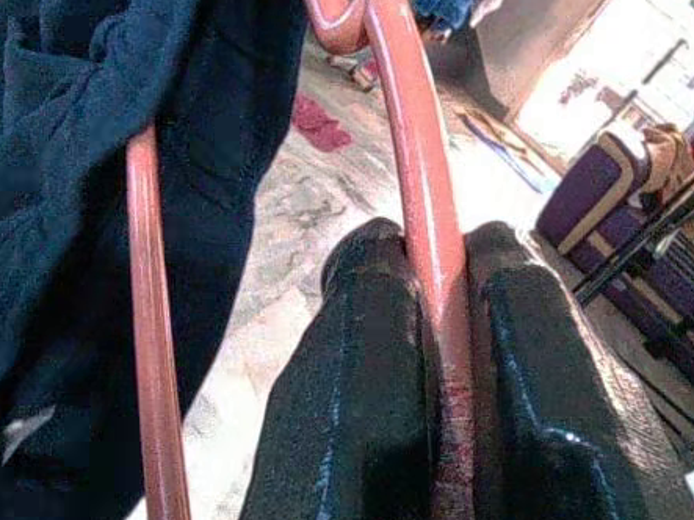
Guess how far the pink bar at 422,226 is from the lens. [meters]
About 0.082 meters.
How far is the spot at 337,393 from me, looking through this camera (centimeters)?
6.1 centimeters.
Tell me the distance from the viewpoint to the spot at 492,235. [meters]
The camera is 0.086 meters from the spot at 492,235.
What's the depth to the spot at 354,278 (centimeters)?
It's roughly 7.4 centimeters from the lens.
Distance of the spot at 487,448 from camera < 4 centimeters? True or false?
false
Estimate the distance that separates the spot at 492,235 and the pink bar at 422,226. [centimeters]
About 1.1 centimeters.
